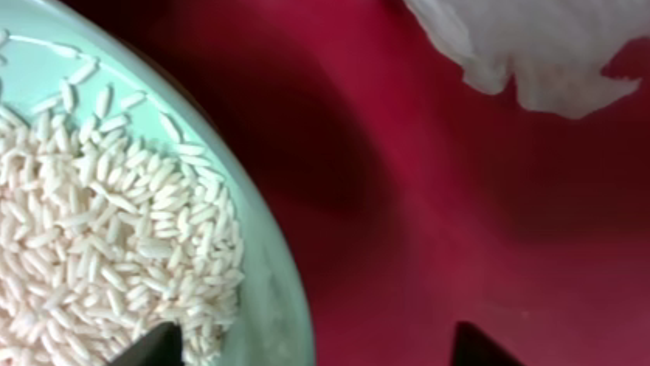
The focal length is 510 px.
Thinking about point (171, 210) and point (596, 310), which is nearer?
point (171, 210)

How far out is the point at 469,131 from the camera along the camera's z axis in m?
0.109

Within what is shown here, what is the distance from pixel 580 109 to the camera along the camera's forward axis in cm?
8.4

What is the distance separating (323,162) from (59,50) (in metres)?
0.055

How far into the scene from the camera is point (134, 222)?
10.0cm

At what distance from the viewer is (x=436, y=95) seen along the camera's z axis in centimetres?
10.6

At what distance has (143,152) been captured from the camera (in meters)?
0.099

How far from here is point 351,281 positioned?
121 mm

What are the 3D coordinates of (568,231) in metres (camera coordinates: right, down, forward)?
(0.059, 0.012, 0.121)

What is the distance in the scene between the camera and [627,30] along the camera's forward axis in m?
0.070

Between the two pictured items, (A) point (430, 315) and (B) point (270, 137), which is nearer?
(B) point (270, 137)

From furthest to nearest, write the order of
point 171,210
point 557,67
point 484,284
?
point 484,284 > point 171,210 > point 557,67

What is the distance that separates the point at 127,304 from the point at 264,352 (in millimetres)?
31

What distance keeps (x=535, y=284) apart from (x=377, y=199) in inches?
1.89

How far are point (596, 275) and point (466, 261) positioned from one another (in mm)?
35

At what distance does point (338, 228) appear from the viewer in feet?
0.379

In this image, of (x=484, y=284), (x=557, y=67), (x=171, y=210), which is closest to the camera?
(x=557, y=67)

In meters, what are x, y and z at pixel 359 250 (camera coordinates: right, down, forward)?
(0.008, 0.016, 0.118)

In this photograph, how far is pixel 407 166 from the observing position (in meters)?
0.111

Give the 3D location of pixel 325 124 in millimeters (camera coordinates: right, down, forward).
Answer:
(0, -12, 106)

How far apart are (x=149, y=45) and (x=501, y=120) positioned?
0.075 metres

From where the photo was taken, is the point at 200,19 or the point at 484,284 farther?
the point at 484,284
